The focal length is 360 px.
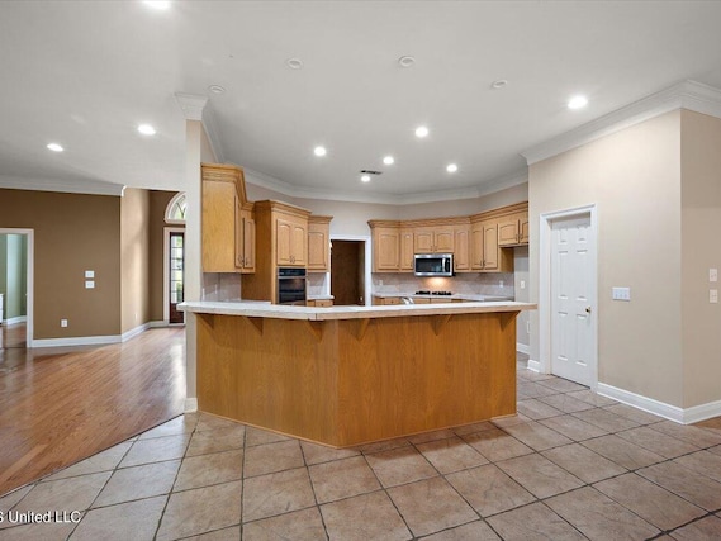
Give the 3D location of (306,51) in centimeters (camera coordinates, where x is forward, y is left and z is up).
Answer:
(261, 39, 159)

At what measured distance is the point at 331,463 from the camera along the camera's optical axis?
8.11 feet

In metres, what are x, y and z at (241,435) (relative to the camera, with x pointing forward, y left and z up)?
(2.94, 0.96, -1.34)

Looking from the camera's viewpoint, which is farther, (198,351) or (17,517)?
(198,351)

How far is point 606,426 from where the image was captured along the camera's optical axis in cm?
295

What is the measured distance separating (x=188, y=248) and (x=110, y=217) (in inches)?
178

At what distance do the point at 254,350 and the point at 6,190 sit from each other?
6356 mm

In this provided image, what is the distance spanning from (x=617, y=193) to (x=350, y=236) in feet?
14.7

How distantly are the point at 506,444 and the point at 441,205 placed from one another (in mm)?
5056

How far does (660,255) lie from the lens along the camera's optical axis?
3116 mm

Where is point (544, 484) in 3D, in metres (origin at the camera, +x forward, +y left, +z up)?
(2.16, -1.14, -1.32)

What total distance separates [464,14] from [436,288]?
536cm

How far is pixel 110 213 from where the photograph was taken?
6787 millimetres

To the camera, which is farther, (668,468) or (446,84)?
(446,84)

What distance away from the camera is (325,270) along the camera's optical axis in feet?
21.6

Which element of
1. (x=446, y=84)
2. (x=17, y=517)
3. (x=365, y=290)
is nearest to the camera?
(x=17, y=517)

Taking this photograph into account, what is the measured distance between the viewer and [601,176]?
364 cm

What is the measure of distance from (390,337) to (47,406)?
3.56 metres

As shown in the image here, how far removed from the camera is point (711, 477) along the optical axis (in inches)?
86.4

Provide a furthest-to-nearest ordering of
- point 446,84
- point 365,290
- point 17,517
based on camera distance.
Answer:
1. point 365,290
2. point 446,84
3. point 17,517

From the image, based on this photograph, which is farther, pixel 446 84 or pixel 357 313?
pixel 446 84

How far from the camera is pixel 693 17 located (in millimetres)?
2154

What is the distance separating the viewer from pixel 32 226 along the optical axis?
6.42 metres
